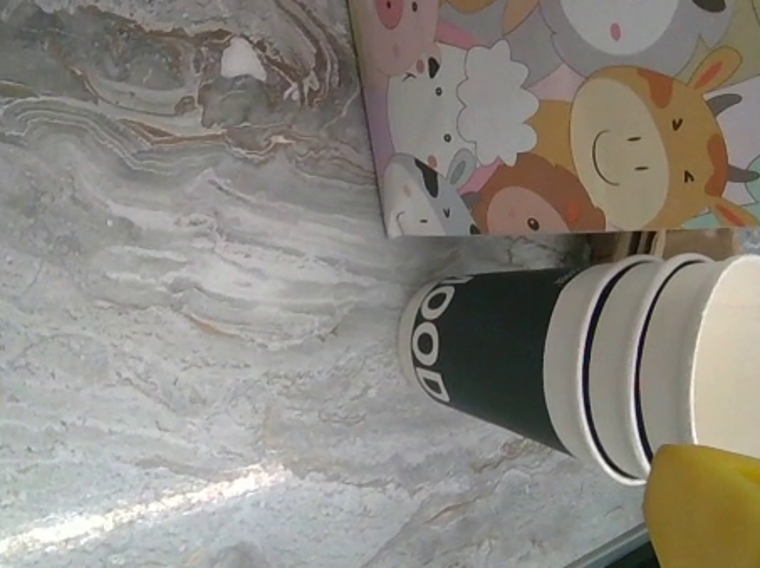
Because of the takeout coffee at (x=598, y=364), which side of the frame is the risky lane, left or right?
Right

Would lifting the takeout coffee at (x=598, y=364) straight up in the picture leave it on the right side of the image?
Yes

